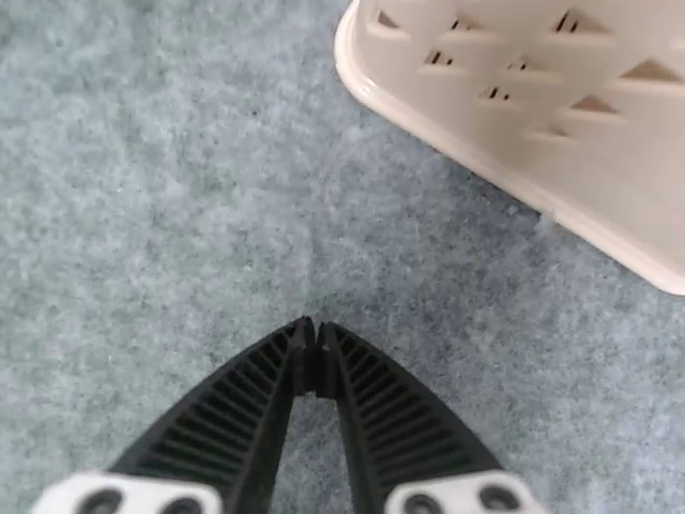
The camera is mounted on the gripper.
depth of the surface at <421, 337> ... 14 cm
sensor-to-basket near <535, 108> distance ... 11 cm
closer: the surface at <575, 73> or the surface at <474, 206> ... The surface at <575, 73>
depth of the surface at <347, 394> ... 10 cm
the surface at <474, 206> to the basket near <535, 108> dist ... 4 cm
